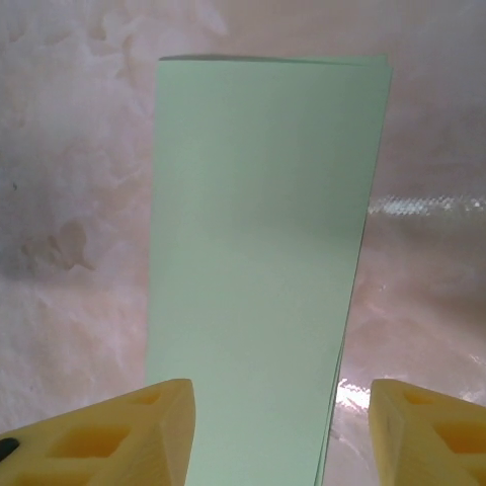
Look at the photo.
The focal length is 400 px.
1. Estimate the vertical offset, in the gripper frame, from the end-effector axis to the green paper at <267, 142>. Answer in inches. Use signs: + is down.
-1.8
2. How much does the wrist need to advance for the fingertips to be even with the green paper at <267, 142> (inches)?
2.7
